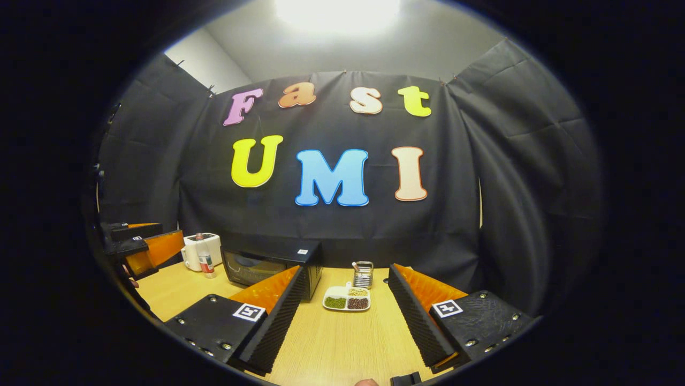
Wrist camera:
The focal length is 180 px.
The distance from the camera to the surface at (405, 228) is 75.6 cm.
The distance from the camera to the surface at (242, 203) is 83.2 cm.
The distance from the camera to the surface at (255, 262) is 46.2 cm.
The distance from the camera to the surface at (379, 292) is 53.4 cm.
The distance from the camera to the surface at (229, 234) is 81.5 cm.
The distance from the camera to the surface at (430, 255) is 74.1 cm.
